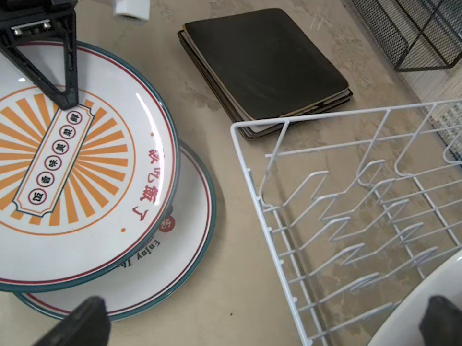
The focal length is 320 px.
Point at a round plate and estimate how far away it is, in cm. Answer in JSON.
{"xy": [29, 191], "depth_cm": 26.6}
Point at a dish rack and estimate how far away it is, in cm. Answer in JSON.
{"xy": [372, 205], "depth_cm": 44.1}
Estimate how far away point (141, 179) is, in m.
0.307
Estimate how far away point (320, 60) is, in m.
0.536
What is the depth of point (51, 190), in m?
0.274
